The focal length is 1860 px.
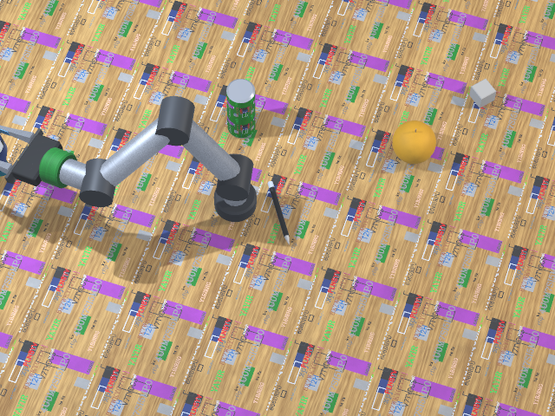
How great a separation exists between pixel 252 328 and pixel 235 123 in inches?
15.91

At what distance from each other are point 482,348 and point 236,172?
54.2 centimetres

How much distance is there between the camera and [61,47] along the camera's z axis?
3635 millimetres

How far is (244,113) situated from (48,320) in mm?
526

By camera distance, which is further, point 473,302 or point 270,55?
point 270,55

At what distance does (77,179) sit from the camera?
10.710ft

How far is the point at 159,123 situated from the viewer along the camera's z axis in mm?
3211

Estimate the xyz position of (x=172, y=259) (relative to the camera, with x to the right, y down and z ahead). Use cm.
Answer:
(-19.3, 9.5, 341.3)

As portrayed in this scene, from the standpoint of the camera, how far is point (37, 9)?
144.75 inches

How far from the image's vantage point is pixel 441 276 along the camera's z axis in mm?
3401

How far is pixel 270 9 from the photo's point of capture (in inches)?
144.95

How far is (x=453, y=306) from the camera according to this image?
3.371 metres

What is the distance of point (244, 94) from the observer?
3.428 metres

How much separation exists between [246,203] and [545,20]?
2.391 ft

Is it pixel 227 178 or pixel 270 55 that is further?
pixel 270 55

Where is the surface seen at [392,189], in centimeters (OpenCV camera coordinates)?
(21.5, -3.5, 348.7)

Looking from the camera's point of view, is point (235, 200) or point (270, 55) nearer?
point (235, 200)

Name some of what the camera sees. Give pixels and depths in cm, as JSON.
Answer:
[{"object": "pen", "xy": [278, 211], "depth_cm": 345.1}]
